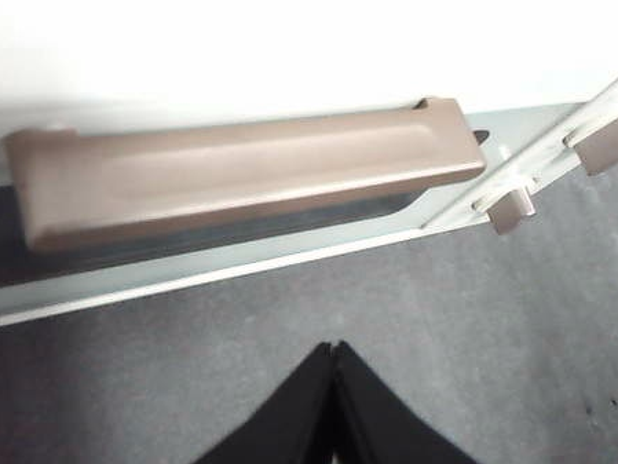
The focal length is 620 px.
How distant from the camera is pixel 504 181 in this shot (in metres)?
0.317

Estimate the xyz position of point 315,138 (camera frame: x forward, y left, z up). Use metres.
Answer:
(0.182, -0.002, 0.027)

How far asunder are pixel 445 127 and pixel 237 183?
0.248 feet

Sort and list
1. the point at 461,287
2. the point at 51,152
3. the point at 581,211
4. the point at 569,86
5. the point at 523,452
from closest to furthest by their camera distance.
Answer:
the point at 51,152 < the point at 569,86 < the point at 523,452 < the point at 461,287 < the point at 581,211

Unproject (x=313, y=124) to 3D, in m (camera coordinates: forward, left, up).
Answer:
(0.184, -0.001, 0.032)

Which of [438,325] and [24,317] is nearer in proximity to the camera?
[24,317]

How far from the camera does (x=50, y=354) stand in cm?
31.5

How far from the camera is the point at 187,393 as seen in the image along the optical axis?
33.0 centimetres

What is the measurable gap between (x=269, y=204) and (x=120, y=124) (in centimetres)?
4.3

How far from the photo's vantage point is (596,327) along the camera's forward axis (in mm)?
443

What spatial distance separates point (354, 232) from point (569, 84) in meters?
0.142

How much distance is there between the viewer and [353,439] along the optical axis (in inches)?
3.75

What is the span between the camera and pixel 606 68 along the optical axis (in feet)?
0.754

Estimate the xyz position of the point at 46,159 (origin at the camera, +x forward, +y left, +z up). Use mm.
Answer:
(153, 63, 17)

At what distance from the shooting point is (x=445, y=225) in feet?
1.245

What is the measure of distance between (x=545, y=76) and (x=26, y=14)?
166mm

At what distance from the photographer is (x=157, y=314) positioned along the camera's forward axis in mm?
341

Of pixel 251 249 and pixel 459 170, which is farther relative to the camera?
pixel 251 249

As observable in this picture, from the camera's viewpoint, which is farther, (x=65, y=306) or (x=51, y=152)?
(x=65, y=306)

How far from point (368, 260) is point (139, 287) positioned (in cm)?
15.1

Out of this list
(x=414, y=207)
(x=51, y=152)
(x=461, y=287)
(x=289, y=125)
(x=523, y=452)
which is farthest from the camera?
(x=461, y=287)

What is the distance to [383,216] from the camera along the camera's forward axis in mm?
325

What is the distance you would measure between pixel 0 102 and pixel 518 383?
1.157 feet
